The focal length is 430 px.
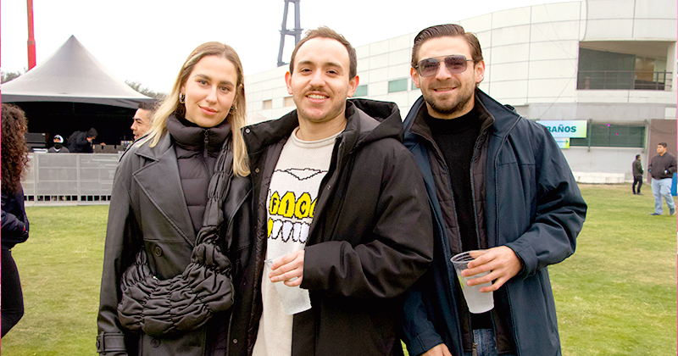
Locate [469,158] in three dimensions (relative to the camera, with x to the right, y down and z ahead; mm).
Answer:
(600, -91, 1961)

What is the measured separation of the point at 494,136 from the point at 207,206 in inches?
52.8

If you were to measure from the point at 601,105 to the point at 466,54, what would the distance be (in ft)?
94.7

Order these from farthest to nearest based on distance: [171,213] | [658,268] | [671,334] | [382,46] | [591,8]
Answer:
[382,46], [591,8], [658,268], [671,334], [171,213]

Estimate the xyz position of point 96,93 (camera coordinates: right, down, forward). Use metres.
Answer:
(-7.19, -2.50, 12.67)

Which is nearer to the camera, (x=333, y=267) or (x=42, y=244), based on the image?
(x=333, y=267)

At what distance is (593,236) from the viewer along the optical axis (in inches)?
338

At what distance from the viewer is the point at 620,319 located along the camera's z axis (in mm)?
4348

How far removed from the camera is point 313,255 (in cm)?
161

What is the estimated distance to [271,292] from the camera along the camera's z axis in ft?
6.27

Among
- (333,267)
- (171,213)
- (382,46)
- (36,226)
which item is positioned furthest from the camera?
(382,46)

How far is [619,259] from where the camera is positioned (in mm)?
6828

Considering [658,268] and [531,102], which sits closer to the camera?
[658,268]

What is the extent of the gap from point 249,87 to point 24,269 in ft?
150

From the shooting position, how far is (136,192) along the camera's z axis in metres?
1.97

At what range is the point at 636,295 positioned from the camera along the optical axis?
514cm

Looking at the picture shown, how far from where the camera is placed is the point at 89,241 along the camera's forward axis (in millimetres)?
7430

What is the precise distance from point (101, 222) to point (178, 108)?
27.3 feet

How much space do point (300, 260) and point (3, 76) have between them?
1591 inches

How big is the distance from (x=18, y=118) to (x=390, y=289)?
3190 millimetres

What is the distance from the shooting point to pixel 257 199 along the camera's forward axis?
2057 millimetres

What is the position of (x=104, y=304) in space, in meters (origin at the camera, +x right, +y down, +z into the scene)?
(-1.05, 0.57, 1.92)

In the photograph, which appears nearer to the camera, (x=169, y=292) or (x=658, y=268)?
(x=169, y=292)
